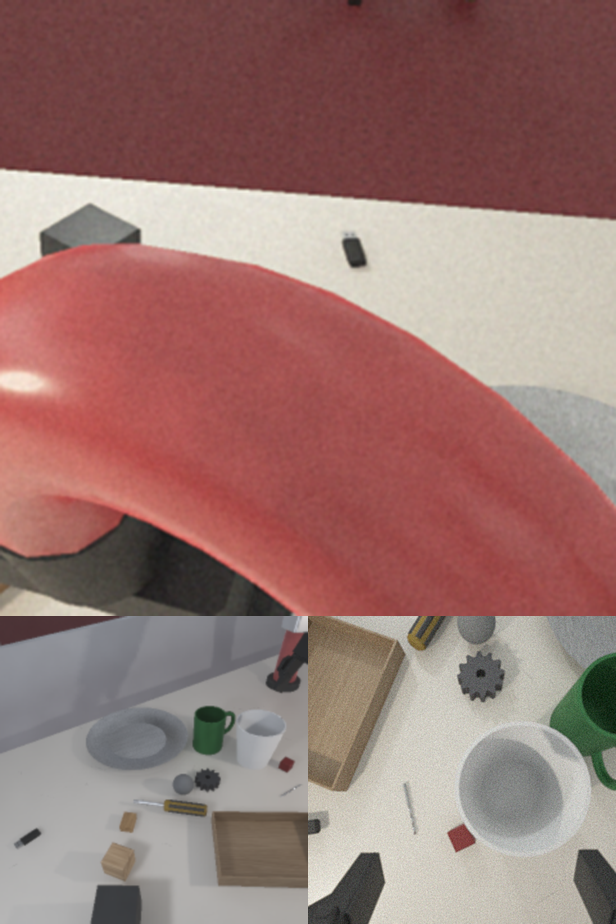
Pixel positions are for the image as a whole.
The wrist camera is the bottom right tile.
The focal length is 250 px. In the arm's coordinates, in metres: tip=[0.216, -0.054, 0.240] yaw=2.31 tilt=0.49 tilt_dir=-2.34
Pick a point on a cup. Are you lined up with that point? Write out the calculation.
Cup: at (522, 788)
Going straight down, the gripper lands at: (482, 827)
Offset right in the picture ~ 0.041 m
Offset up in the picture ~ 0.039 m
Picture right, in the arm's axes = (cos(yaw), sin(yaw)) = (cos(2.31), sin(2.31)) = (-0.674, 0.739)
Picture up, in the arm's axes = (-sin(yaw), cos(yaw)) = (-0.739, -0.674)
Move = offset right * picture right + offset up * picture up = 0.041 * (-0.674, 0.739) + 0.039 * (-0.739, -0.674) = (-0.056, 0.004) m
Target = tip + move = (0.216, -0.054) + (-0.056, 0.004) = (0.160, -0.050) m
Length of the move = sqrt((-0.056)**2 + 0.004**2) = 0.056 m
Lined up (within 0.02 m)? 0.056 >= 0.02, so no
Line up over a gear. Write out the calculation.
Gear: at (480, 670)
Going straight down, the gripper lands at: (482, 827)
Offset right in the picture ~ 0.001 m
Offset up in the picture ~ 0.161 m
Picture right, in the arm's axes = (cos(yaw), sin(yaw)) = (cos(2.31), sin(2.31)) = (-0.674, 0.739)
Picture up, in the arm's axes = (-sin(yaw), cos(yaw)) = (-0.739, -0.674)
Move = offset right * picture right + offset up * picture up = 0.001 * (-0.674, 0.739) + 0.161 * (-0.739, -0.674) = (-0.120, -0.108) m
Target = tip + move = (0.216, -0.054) + (-0.120, -0.108) = (0.096, -0.162) m
Length of the move = sqrt((-0.120)**2 + (-0.108)**2) = 0.161 m
Lined up before the move (within 0.02 m)? 0.161 >= 0.02, so no
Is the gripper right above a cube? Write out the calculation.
Cube: at (461, 837)
Going straight down, the gripper lands at: (482, 827)
Offset right in the picture ~ -0.020 m
Offset up in the picture ~ -0.007 m
Picture right, in the arm's axes = (cos(yaw), sin(yaw)) = (cos(2.31), sin(2.31)) = (-0.674, 0.739)
Picture up, in the arm's axes = (-sin(yaw), cos(yaw)) = (-0.739, -0.674)
Move = offset right * picture right + offset up * picture up = -0.020 * (-0.674, 0.739) + (-0.007) * (-0.739, -0.674) = (0.019, -0.010) m
Target = tip + move = (0.216, -0.054) + (0.019, -0.010) = (0.235, -0.064) m
Length of the move = sqrt(0.019**2 + (-0.010)**2) = 0.021 m
Lined up (within 0.02 m)? 0.021 >= 0.02, so no
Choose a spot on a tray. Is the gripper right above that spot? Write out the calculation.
Tray: at (326, 697)
Going straight down, the gripper lands at: (482, 827)
Offset right in the picture ~ -0.169 m
Offset up in the picture ~ 0.143 m
Picture right, in the arm's axes = (cos(yaw), sin(yaw)) = (cos(2.31), sin(2.31)) = (-0.674, 0.739)
Picture up, in the arm's axes = (-sin(yaw), cos(yaw)) = (-0.739, -0.674)
Move = offset right * picture right + offset up * picture up = -0.169 * (-0.674, 0.739) + 0.143 * (-0.739, -0.674) = (0.008, -0.221) m
Target = tip + move = (0.216, -0.054) + (0.008, -0.221) = (0.224, -0.275) m
Length of the move = sqrt(0.008**2 + (-0.221)**2) = 0.221 m
Lined up (within 0.02 m)? 0.221 >= 0.02, so no
